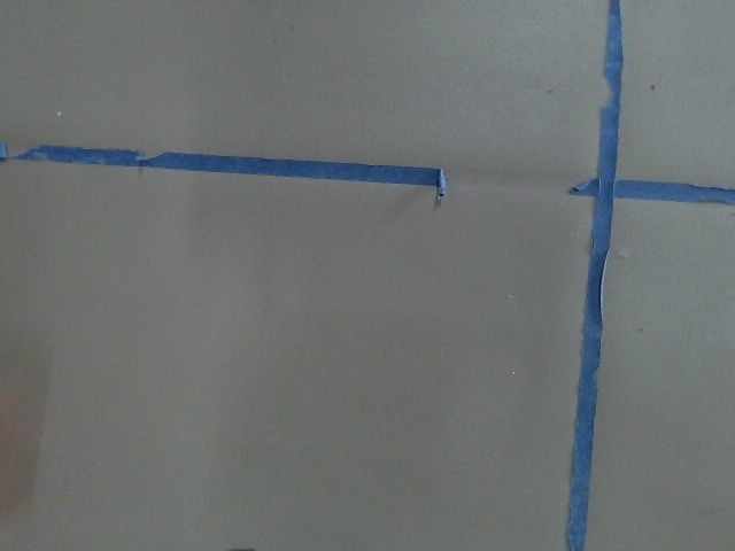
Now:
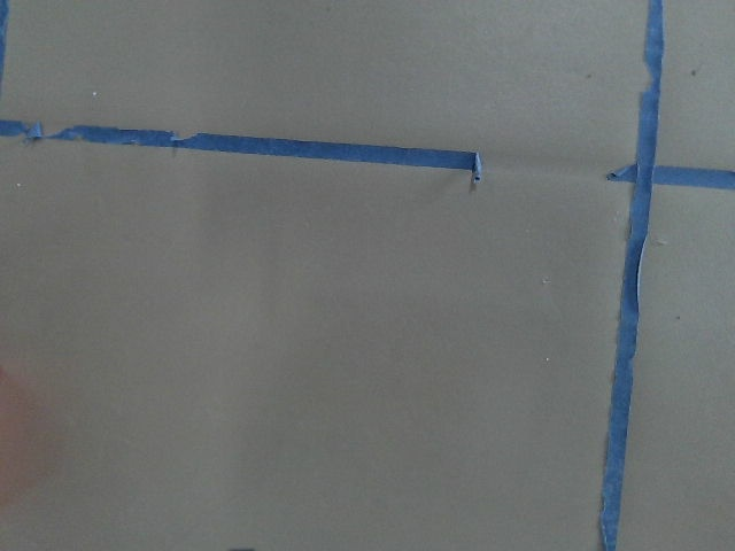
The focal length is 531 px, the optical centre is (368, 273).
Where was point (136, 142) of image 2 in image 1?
[101, 162]
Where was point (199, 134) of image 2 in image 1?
[164, 153]
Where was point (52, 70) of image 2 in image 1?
[16, 90]
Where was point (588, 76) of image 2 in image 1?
[550, 92]
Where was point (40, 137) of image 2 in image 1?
[5, 157]
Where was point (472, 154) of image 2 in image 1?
[436, 170]
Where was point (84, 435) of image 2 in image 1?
[55, 456]
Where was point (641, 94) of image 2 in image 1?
[601, 109]
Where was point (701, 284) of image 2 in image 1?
[662, 296]
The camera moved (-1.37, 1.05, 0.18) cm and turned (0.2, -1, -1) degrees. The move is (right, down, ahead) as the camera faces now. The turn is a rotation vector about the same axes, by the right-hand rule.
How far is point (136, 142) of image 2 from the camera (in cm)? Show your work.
Match in image 1: (101, 162)
Lens distortion: small
With the camera's turn undone = (101, 162) rotated by (-0.2, 1, 1) degrees = (115, 160)
Shift in x = 115 − 136 = -21 px
Pixels from centre = 115 − 368 = -253 px
Depth = (focal length × move right − pixels from centre × move ahead) / shift = (531 × (-1.37) − (-253) × 0.18) / (-21) = (-727.47 − (-45.54)) / (-21) = -681.93 / (-21) = 32.5 cm
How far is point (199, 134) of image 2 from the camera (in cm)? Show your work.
Match in image 1: (164, 153)
Lens distortion: small
With the camera's turn undone = (164, 153) rotated by (-0.2, 1, 1) degrees = (177, 152)
Shift in x = 177 − 199 = -22 px
Pixels from centre = 177 − 368 = -191 px
Depth = (focal length × move right − pixels from centre × move ahead) / shift = (531 × (-1.37) − (-191) × 0.18) / (-22) = (-727.47 − (-34.38)) / (-22) = -693.09 / (-22) = 31.5 cm
